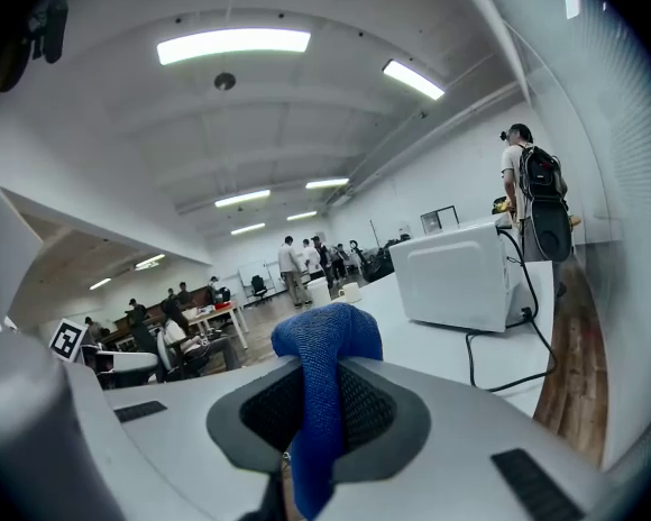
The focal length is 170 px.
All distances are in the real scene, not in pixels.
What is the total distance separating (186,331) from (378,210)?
5.322 meters

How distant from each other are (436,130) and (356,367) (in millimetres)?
4279

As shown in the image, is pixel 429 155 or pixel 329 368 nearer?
pixel 329 368

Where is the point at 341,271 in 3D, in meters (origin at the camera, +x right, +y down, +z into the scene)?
(0.514, 0.335, 5.319)

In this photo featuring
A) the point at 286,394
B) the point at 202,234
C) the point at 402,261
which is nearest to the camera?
the point at 286,394

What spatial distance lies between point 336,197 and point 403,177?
2.429 m

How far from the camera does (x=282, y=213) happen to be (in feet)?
19.052

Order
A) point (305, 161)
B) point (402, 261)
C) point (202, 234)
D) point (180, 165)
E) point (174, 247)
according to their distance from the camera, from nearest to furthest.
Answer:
point (402, 261), point (180, 165), point (174, 247), point (305, 161), point (202, 234)

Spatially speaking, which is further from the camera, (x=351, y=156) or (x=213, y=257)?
(x=213, y=257)

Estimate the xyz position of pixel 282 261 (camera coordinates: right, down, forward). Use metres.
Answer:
(-1.042, 0.010, 4.023)

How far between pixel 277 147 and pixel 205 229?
370.5 centimetres

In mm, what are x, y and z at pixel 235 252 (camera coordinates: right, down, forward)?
(-3171, -321, 5555)

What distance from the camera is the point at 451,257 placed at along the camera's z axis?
33.9cm

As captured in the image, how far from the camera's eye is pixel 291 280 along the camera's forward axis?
4161 millimetres

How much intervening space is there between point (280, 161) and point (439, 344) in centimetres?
451.6

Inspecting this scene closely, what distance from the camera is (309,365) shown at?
0.088 meters

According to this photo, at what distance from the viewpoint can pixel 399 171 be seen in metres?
4.078

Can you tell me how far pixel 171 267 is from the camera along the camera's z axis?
4.390 m

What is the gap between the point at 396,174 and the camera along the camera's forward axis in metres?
4.176

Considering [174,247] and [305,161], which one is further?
[305,161]

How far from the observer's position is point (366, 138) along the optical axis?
3.853m

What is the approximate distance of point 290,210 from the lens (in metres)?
5.860

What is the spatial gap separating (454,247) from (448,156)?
4035 mm
